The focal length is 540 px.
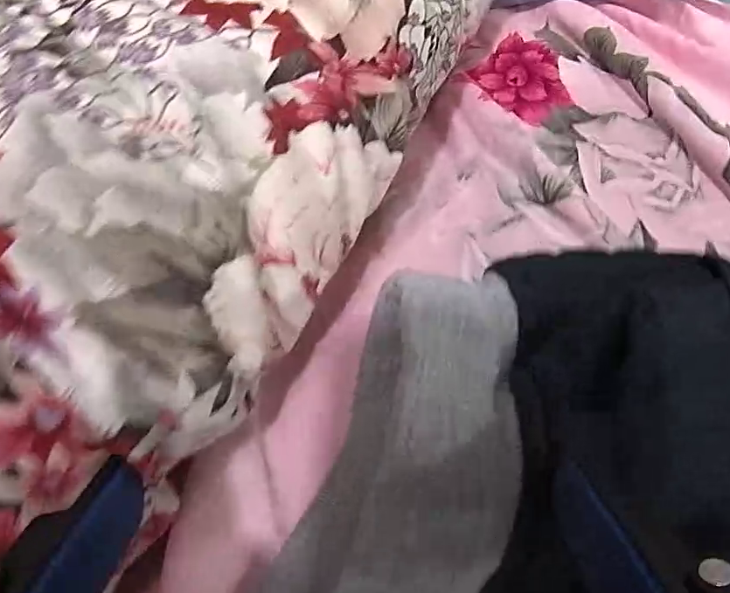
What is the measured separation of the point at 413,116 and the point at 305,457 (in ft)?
0.39

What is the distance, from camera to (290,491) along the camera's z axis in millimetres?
147

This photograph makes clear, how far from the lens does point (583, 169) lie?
0.675 feet

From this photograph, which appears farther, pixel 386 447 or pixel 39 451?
pixel 386 447

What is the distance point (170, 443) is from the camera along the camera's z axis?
0.11 m

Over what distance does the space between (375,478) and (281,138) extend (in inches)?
3.43

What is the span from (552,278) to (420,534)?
0.265 feet

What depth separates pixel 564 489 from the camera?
105 millimetres

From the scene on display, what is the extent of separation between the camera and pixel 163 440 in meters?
0.11

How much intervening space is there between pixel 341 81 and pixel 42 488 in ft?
0.42

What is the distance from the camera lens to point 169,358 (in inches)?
4.31

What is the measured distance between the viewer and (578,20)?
25.8 cm

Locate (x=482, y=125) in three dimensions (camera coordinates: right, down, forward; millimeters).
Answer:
(52, -76, 227)

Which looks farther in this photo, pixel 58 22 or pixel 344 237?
pixel 344 237

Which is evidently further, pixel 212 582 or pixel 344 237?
pixel 344 237

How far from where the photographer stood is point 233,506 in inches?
5.56

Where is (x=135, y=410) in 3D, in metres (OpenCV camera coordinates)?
(-0.048, 0.024, 0.103)
